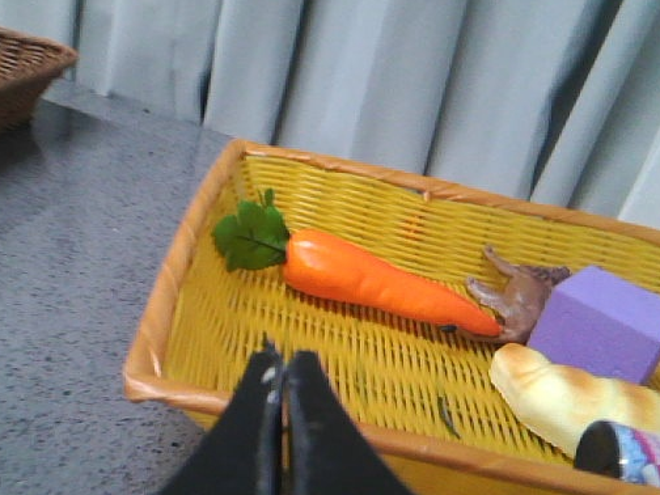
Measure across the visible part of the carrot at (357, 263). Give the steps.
True span ≈ 16.2 cm
Edges: (221, 220), (468, 299)
Span in pixels = sqrt((468 - 221)^2 + (299 - 220)^2) = 259 px
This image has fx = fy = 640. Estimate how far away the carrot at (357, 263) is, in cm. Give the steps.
Depth = focal length * true span / span in pixels = 640 * 16.2 / 259 = 40.0 cm
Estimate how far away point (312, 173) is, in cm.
47.9
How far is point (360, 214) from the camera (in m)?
0.479
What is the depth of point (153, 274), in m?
0.414
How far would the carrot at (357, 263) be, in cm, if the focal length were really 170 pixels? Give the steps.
Depth = focal length * true span / span in pixels = 170 * 16.2 / 259 = 10.6 cm
